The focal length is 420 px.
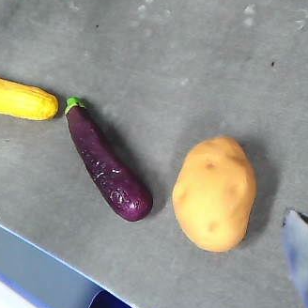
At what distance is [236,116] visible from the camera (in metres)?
0.400

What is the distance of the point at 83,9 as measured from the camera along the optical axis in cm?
51.7

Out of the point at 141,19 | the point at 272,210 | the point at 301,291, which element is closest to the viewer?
the point at 301,291

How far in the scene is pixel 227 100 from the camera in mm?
409

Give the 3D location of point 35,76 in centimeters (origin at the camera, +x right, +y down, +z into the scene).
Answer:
(-14.5, -9.5, 51.1)

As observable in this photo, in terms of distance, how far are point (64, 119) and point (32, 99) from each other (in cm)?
4.2

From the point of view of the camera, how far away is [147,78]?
17.72 inches

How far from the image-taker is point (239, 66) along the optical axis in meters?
0.415

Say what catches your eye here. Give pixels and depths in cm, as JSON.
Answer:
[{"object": "potato", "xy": [215, 192], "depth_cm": 32.7}]

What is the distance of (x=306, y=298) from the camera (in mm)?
122

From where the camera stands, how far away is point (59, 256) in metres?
0.424

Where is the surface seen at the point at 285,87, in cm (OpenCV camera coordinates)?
(12.0, -6.1, 39.1)

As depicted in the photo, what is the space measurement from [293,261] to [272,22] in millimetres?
339

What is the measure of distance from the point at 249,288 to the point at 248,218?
0.058 meters

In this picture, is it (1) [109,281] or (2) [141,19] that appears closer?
(1) [109,281]

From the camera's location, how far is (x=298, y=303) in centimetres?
33.6

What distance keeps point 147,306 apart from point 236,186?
0.138 m

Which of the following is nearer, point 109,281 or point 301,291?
point 301,291
